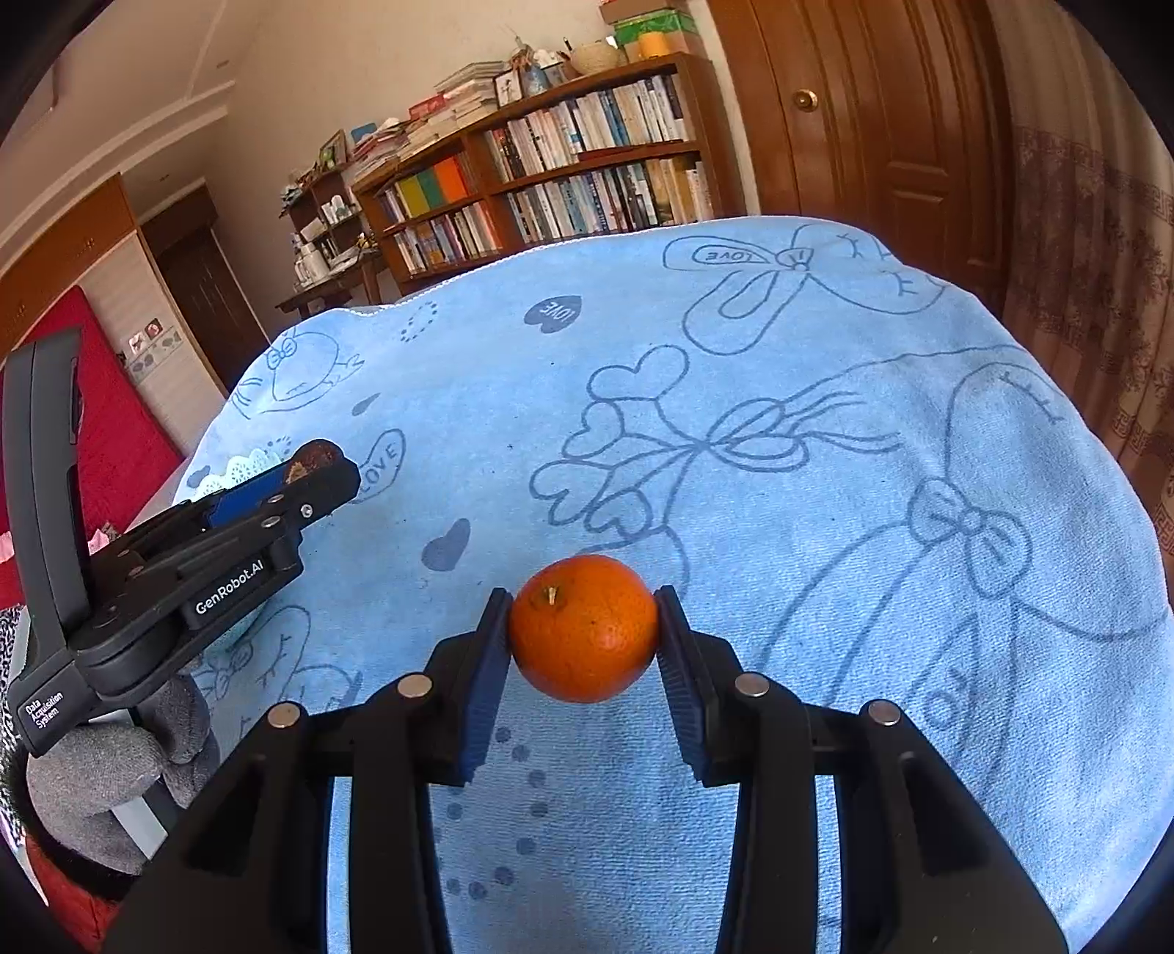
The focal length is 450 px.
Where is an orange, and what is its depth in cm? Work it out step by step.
Position in the image: (585, 614)
Opposite edges: (509, 628), (657, 628)
Apparent size = 657 - 509 = 148 px
Actual size ≈ 3.5 cm
Depth = focal length * actual size / apparent size = 450 * 3.5 / 148 = 10.6 cm
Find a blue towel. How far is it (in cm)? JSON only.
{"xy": [797, 428], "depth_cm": 23.9}
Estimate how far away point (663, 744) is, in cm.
14.9
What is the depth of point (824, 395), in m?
0.249
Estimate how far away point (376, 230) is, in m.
1.761
